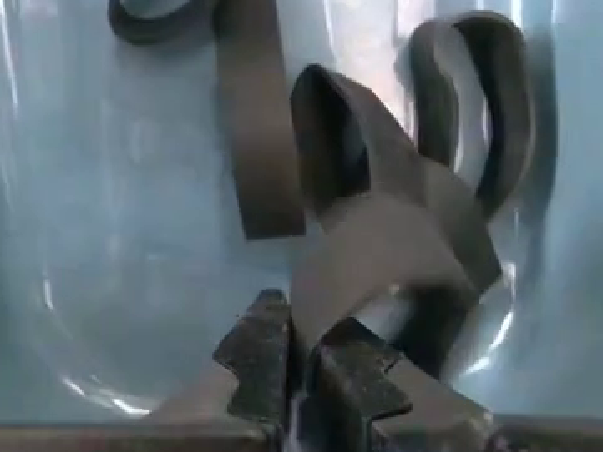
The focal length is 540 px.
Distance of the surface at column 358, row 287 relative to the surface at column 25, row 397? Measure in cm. Around 10.5 cm.
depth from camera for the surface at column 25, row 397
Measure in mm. Around 141 mm.
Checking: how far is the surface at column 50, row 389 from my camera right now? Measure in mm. Around 150 mm.
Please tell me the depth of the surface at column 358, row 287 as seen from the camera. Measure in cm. Around 9.1 cm.
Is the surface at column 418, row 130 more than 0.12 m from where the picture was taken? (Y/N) Y.
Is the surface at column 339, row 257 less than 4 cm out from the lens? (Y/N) N.
